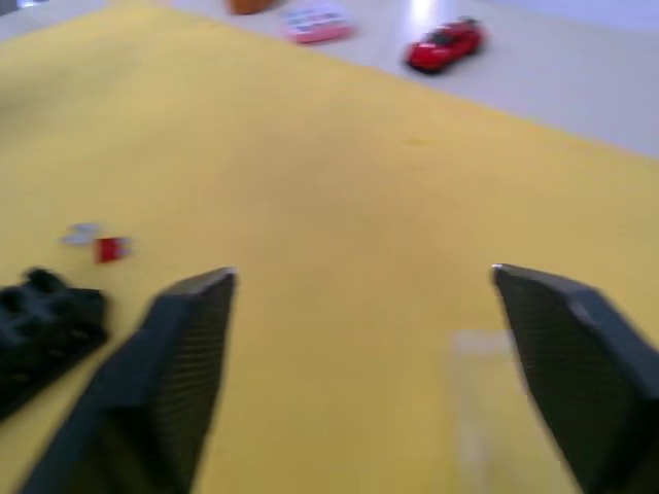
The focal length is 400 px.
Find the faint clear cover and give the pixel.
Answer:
(493,408)

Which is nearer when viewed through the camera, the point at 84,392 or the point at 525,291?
the point at 84,392

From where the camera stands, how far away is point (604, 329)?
6.5cm

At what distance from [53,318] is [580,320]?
21.0 centimetres

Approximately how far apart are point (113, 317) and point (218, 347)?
157 millimetres

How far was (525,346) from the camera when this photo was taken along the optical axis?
88 mm

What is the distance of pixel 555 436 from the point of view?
0.254ft

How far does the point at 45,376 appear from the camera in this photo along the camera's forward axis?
189 millimetres

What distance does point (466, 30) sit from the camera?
0.408 metres

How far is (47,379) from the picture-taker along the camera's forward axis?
0.190 meters

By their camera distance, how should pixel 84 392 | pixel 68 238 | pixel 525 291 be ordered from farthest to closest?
1. pixel 68 238
2. pixel 525 291
3. pixel 84 392

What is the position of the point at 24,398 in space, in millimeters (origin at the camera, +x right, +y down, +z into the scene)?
(-142, 73, 185)

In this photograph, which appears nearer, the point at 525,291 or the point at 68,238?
the point at 525,291

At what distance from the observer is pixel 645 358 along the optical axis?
60 mm

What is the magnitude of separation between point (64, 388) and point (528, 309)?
0.208 m

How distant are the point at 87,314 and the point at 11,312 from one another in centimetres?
3.1

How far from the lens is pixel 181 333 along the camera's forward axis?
0.217ft

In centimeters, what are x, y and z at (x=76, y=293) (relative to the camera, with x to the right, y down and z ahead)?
(-12.6, 2.6, 19.9)
